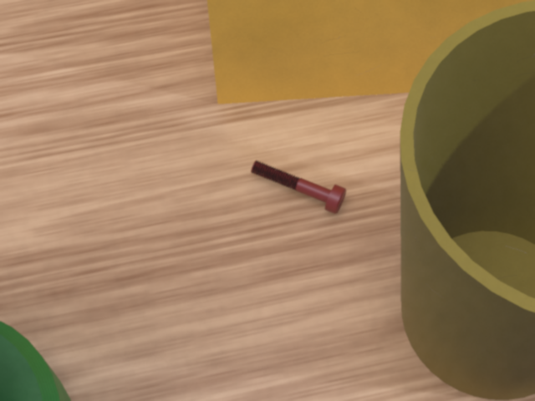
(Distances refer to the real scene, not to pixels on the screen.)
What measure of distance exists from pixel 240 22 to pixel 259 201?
62 millimetres

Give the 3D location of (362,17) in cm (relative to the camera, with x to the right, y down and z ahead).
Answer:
(3.0, -5.8, 30.6)

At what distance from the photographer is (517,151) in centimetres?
28.2

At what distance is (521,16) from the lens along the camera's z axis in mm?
233

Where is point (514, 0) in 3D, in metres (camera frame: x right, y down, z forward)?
(0.078, -0.063, 0.304)

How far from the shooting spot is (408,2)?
0.989 feet

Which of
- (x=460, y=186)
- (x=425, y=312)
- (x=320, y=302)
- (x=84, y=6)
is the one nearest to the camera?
(x=425, y=312)

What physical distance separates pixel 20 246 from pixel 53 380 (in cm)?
6.7

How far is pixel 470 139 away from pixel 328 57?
0.072 m

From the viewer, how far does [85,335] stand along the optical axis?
12.19 inches

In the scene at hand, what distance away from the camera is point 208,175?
0.335m

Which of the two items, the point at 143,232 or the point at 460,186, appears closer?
the point at 460,186

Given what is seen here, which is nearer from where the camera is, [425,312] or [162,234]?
[425,312]

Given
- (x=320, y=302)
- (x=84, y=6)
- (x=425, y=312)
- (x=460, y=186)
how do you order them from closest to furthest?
(x=425, y=312), (x=460, y=186), (x=320, y=302), (x=84, y=6)

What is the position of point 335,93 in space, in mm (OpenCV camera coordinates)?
(24, -38, 346)

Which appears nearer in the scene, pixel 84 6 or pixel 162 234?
pixel 162 234

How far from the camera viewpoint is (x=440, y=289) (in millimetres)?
229

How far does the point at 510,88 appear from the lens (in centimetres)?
25.7

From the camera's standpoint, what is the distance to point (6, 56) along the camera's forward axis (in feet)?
1.172

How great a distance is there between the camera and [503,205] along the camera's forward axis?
30.7 centimetres

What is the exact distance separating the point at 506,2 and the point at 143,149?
0.132 m

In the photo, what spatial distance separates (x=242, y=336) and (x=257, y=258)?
0.090 ft

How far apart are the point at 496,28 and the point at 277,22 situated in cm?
9.0
